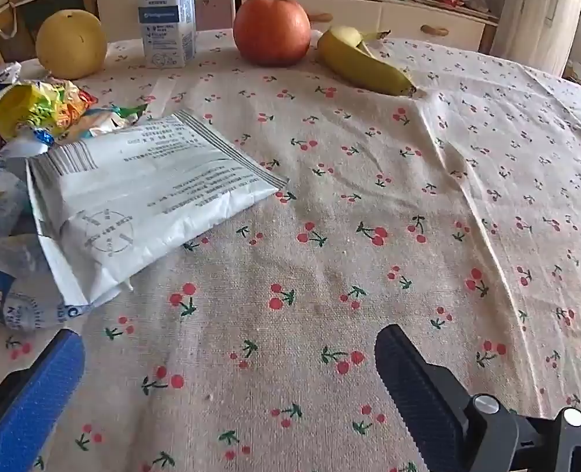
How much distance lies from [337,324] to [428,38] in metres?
1.560

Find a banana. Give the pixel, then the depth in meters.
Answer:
(365,64), 0.290 meters

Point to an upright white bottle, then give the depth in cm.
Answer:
(167, 6), 26.8 cm

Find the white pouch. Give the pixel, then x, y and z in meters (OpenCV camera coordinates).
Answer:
(144, 201), at (-0.067, -0.016, 0.156)

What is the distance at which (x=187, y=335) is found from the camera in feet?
0.492

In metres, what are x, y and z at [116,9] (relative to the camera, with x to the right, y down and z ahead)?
(-0.617, -0.861, 1.029)

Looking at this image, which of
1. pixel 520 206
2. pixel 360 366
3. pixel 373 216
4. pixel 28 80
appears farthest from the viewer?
pixel 28 80

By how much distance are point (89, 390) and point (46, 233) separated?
7.1cm

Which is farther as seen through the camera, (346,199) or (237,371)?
(346,199)

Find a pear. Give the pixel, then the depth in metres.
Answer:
(71, 41), 0.268 metres

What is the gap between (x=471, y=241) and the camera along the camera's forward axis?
7.82 inches

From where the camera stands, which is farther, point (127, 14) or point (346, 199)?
point (127, 14)

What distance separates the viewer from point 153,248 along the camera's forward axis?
146 millimetres

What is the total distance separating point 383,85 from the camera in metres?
0.287

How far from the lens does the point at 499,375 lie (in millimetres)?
146

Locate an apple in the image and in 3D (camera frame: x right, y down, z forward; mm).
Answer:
(272,29), at (-11, -190, 294)

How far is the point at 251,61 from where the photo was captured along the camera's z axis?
32.4cm

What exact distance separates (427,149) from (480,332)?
0.143 m

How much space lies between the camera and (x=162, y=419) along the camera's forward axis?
124 mm

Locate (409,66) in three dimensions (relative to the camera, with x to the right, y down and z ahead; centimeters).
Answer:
(14.1, -18.7, 35.8)

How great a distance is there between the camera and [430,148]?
0.252m

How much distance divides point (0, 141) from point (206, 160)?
0.545 ft
